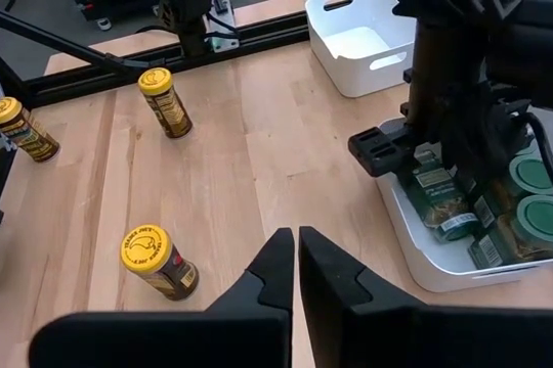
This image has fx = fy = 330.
Planning a pinch grasp on the green-lidded spice jar located at (435, 195): how wide is it? (Unit: mm)
46 millimeters
Do you know how wide the yellow lid located at (146, 246) is? (Unit: mm)
51 millimeters
Need to know how long the green-lidded spice jar located at (435, 195) is before moving on. (Unit: mm)
86 millimeters
